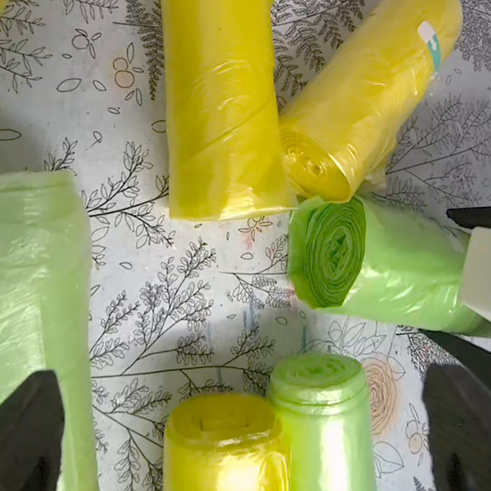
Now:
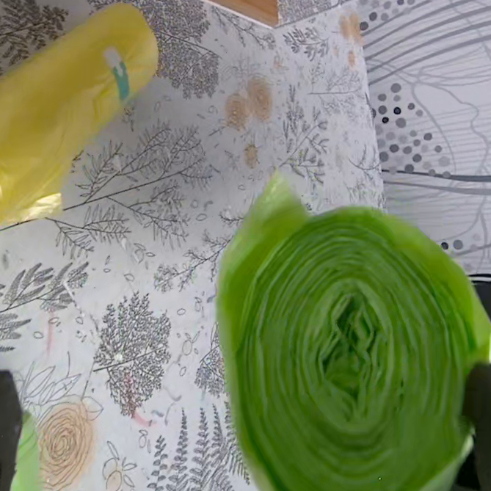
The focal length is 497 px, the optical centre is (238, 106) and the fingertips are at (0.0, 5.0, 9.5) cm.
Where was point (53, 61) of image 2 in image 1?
[375, 36]
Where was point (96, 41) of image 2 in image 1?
[409, 14]
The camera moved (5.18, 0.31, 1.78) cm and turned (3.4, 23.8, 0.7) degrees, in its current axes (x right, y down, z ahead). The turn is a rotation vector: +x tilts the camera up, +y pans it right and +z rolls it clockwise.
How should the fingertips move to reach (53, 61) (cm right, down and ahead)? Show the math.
Same point in image 1: (375, 36)
Lens distortion: small
With the camera's turn undone = (375, 36) rotated by (-3.4, -23.8, -0.7) degrees = (164, 67)
Disparity in x = 164 - 53 = 111 px
Pixels from centre = 164 - 238 = -74 px
Depth = (focal length * move right - pixels from centre * move ahead) / disparity = (497 * 5.18 - (-74) * 1.78) / 111 = (2574.46 - (-131.72)) / 111 = 2706.18 / 111 = 24.4 cm
Right of the camera = (x - centre x) * depth / focal length = (53 - 238) * 24.4 / 497 = -9.1 cm
Down from the camera = (y - centre y) * depth / focal length = (61 - 106) * 24.4 / 497 = -2.2 cm
Offset = (right, down, depth) - fingertips = (-9.1, -2.2, 24.4) - (0.0, 5.0, 9.5) = (-9.1, -7.2, 14.9) cm
Would the fingertips close on that exact spot? no
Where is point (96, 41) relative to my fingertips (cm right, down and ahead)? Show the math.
Same point in image 1: (409, 14)
Lens distortion: small
With the camera's turn undone = (409, 14) rotated by (-3.4, -23.8, -0.7) degrees = (195, 48)
Disparity in x = 195 - 96 = 99 px
Pixels from centre = 195 - 238 = -43 px
Depth = (focal length * move right - pixels from centre * move ahead) / disparity = (497 * 5.18 - (-43) * 1.78) / 99 = (2574.46 - (-76.54)) / 99 = 2651 / 99 = 26.8 cm
Right of the camera ≈ -7.7 cm
Down from the camera ≈ -3.3 cm
Offset = (right, down, depth) - fingertips = (-7.7, -3.3, 26.8) - (0.0, 5.0, 9.5) = (-7.7, -8.3, 17.3) cm
Would the fingertips close on that exact spot? no
